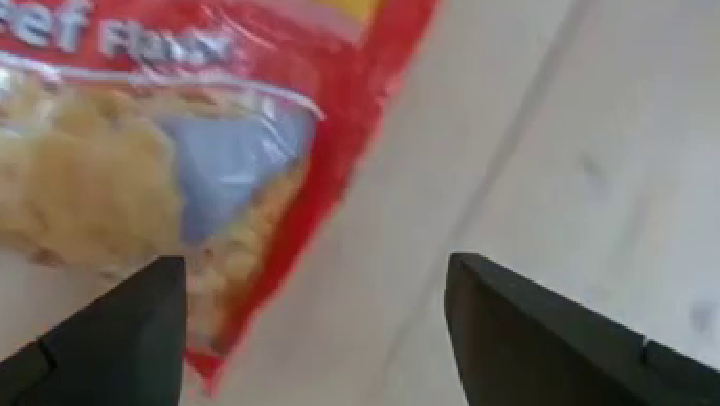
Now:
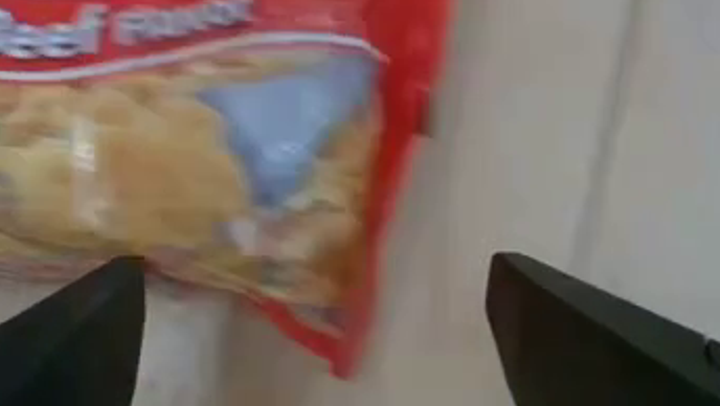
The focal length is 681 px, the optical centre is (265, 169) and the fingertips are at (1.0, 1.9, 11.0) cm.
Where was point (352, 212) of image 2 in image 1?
[260, 256]
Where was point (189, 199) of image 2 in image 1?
[128, 225]
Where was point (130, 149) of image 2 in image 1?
[84, 163]
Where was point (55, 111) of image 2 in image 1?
[14, 102]
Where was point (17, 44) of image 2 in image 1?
out of view
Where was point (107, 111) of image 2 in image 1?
[70, 119]
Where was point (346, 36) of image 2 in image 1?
[302, 96]
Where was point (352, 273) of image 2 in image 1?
[242, 310]
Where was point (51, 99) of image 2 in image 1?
[13, 86]
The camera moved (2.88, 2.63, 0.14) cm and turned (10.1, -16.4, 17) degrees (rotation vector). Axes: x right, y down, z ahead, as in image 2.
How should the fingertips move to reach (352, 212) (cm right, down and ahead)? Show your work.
In image 1: (260, 256)
Lens distortion: small
Corrected for the turn = (260, 256) rotated by (-10.1, 16.4, -17) degrees = (509, 355)
Parallax in x = 509 - 352 = 157 px
Pixels from centre = 509 - 265 = 244 px
Depth = (focal length * move right - pixels from centre * move ahead) / parallax = (681 * 2.88 - 244 * 0.14) / 157 = (1961.28 - 34.16) / 157 = 1927.12 / 157 = 12.3 cm
Right of the camera = (x - centre x) * depth / focal length = (352 - 265) * 12.3 / 681 = 1.6 cm
Down from the camera = (y - centre y) * depth / focal length = (212 - 169) * 12.3 / 681 = 0.8 cm
Offset = (right, down, depth) - fingertips = (1.6, 0.8, 12.3) - (1.0, 1.9, 11.0) = (0.6, -1.1, 1.3) cm
Between the fingers? no
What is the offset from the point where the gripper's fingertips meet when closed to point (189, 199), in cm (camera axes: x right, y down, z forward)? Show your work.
In image 1: (128, 225)
Lens distortion: small
Corrected for the turn = (128, 225) rotated by (-10.1, 16.4, -17) degrees = (362, 356)
Parallax in x = 362 - 189 = 173 px
Pixels from centre = 362 - 265 = 97 px
Depth = (focal length * move right - pixels from centre * move ahead) / parallax = (681 * 2.88 - 97 * 0.14) / 173 = (1961.28 - 13.58) / 173 = 1947.7 / 173 = 11.3 cm
Right of the camera = (x - centre x) * depth / focal length = (189 - 265) * 11.3 / 681 = -1.3 cm
Down from the camera = (y - centre y) * depth / focal length = (199 - 169) * 11.3 / 681 = 0.5 cm
Offset = (right, down, depth) - fingertips = (-1.3, 0.5, 11.3) - (1.0, 1.9, 11.0) = (-2.3, -1.4, 0.3) cm
Between the fingers? maybe
